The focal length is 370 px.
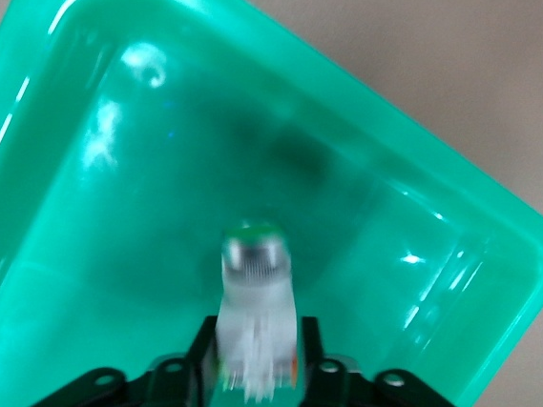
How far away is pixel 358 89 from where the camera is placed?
0.135 meters

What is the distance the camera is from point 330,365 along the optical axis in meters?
0.117

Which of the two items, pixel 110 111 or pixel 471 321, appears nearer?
pixel 110 111

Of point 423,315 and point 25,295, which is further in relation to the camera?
point 423,315

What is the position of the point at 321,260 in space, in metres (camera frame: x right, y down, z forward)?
(0.025, 0.029, 0.186)

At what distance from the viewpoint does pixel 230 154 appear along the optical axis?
0.527 feet

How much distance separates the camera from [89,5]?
0.367 feet

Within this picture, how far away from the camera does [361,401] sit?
10.7 centimetres

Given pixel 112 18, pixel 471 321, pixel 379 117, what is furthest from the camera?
pixel 471 321

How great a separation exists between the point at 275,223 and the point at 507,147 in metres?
0.133

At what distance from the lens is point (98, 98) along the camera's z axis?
0.467 ft

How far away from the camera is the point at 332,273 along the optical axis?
0.191 metres

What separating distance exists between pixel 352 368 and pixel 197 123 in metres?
0.111

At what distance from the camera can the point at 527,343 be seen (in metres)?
0.244

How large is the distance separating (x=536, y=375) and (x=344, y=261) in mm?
189

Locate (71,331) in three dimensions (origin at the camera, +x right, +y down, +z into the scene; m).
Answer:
(-0.089, 0.057, 0.167)

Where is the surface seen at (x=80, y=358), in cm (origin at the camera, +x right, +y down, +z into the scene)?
(-8.8, 7.1, 17.3)

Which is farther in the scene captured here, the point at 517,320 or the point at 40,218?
the point at 517,320

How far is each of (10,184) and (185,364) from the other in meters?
0.085

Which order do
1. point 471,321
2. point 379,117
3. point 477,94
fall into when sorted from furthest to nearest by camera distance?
point 471,321
point 477,94
point 379,117

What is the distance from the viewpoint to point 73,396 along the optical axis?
10.3 centimetres

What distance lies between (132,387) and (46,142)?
3.47 inches

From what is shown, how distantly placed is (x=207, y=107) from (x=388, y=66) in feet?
0.276
